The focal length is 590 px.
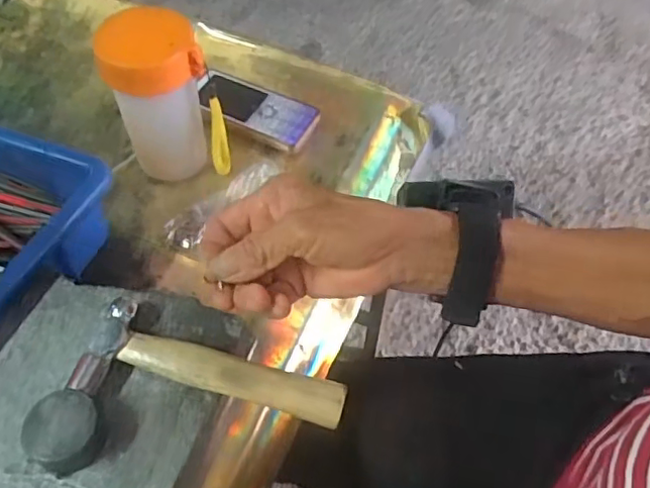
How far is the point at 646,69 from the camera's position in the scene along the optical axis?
59.13 inches

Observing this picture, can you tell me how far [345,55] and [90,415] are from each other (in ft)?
4.331

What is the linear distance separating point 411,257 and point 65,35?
494mm

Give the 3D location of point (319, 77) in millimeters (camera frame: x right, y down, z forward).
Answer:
(-6, -164, 577)

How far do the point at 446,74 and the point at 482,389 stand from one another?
1.187m

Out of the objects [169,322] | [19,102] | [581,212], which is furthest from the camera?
[581,212]

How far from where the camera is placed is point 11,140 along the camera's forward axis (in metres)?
0.435

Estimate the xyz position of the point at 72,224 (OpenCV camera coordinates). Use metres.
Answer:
(-0.173, -0.013, 0.402)

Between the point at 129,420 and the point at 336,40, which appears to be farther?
the point at 336,40

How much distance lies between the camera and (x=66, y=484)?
1.017 feet

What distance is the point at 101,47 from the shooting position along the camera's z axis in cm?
41.1

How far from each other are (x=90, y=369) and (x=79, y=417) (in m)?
0.028

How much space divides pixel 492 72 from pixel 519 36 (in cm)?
18.8

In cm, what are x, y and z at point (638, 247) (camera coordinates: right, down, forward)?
(16.7, 0.1, 31.8)

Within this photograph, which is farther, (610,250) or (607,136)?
(607,136)

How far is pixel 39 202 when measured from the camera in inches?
17.38

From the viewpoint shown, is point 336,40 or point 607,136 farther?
point 336,40

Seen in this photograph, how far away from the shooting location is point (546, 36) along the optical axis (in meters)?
1.600

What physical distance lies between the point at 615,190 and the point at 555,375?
0.959m

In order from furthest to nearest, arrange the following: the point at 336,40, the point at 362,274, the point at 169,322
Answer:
the point at 336,40
the point at 169,322
the point at 362,274

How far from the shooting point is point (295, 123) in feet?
1.737

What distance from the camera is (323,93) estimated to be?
566 millimetres

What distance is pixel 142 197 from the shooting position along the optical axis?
50.4 cm
